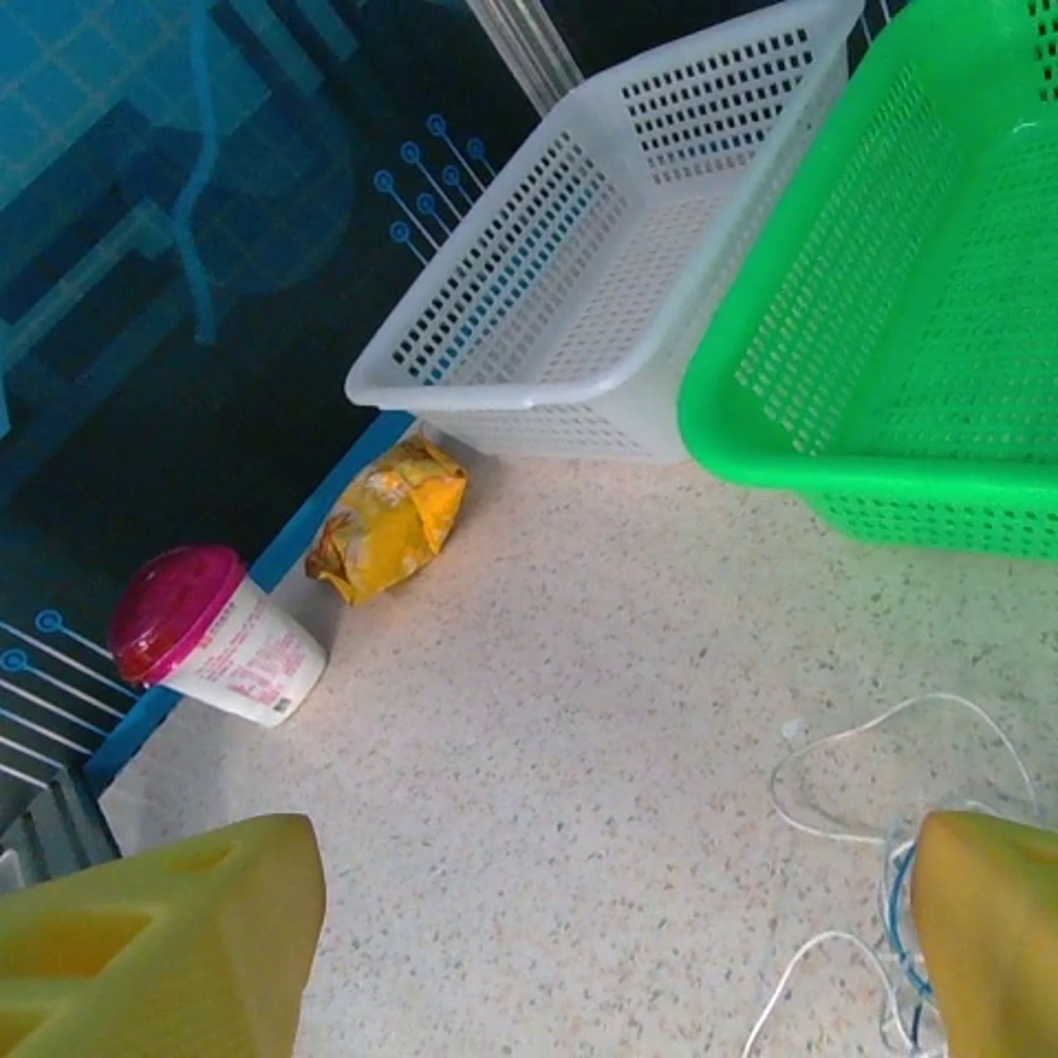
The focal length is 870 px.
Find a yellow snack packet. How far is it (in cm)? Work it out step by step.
Position in the image: (391, 523)
Edges: (340, 590), (441, 455)
Apparent size = √((441 - 340)² + (590 - 455)²) = 169 px
Actual size ≈ 11.0 cm
Depth = focal length · actual size / apparent size = 870 · 11.0 / 169 = 56.6 cm
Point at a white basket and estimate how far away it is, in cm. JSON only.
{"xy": [543, 340], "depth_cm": 65.9}
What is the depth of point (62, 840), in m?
0.62
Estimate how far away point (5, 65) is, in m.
0.56
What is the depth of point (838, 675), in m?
0.37
